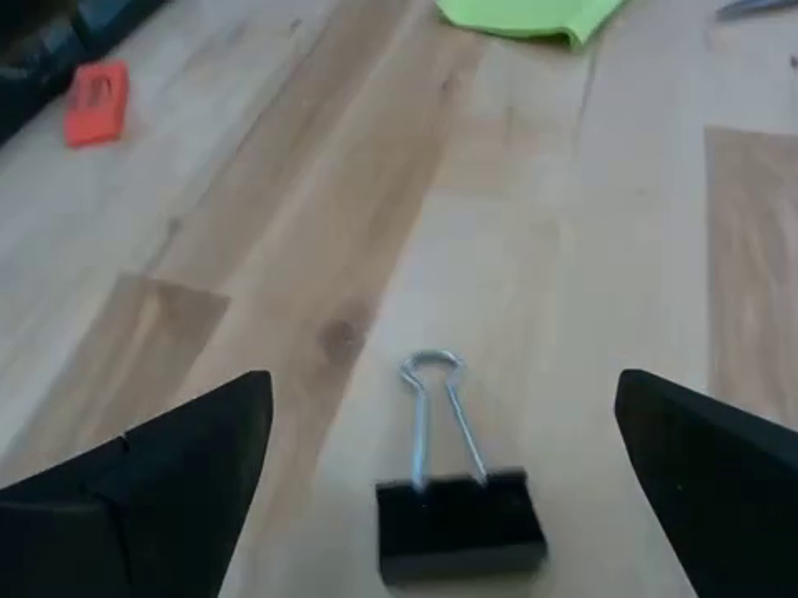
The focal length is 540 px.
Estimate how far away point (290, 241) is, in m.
0.173
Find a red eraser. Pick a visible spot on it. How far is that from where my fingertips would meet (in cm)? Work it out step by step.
Where the fingertips would meet: at (449, 399), depth ≈ 11.0 cm
Red eraser: at (93, 117), depth ≈ 21.4 cm
Forward = object depth - fingertip depth = 21.4 - 11.0 = 10.4 cm
Right of the fingertips ≈ -13.3 cm
Down from the fingertips ≈ -9.4 cm
Total distance = sqrt(forward^2 + right^2 + down^2) = sqrt(10.4^2 + (-13.3)^2 + (-9.4)^2) = 19.3 cm
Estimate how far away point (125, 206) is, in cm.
18.8
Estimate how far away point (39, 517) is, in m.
0.047
